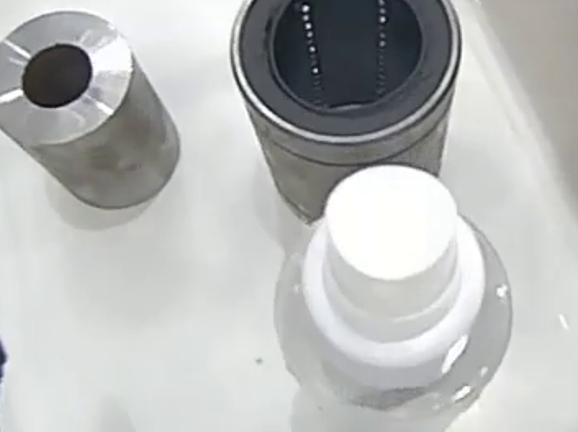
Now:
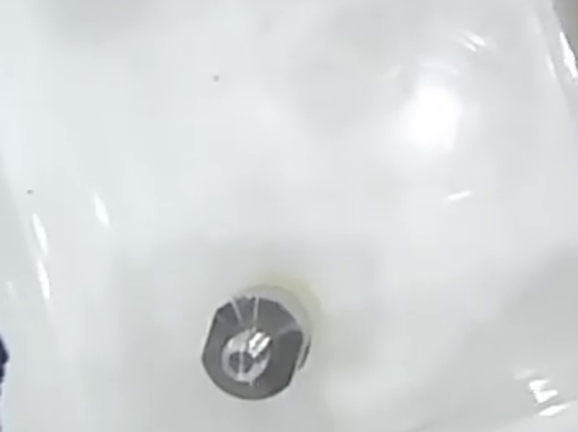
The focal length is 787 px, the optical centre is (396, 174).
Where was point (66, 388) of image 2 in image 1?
out of view
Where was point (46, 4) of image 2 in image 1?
[82, 290]
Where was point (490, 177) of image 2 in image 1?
out of view
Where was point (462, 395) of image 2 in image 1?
out of view
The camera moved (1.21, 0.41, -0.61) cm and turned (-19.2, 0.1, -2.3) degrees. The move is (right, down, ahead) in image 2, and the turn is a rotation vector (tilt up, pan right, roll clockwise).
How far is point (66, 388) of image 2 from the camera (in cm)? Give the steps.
Same point in image 1: out of view, so can't triangulate
Depth by eye ≈ 22.4 cm
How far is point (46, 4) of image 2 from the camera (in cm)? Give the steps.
Same point in image 1: (82, 290)
Lens distortion: small
Without the rotation = (82, 290) rotated by (19.2, -0.1, 2.3) degrees = (78, 11)
Shift in x = 78 - 46 = 32 px
Pixels from centre = 78 - 396 = -318 px
Depth = (focal length · move right - pixels from centre · move ahead) / shift = (787 · 1.21 - (-318) · (-0.61)) / 32 = (952.27 - 193.98) / 32 = 758.29 / 32 = 23.7 cm
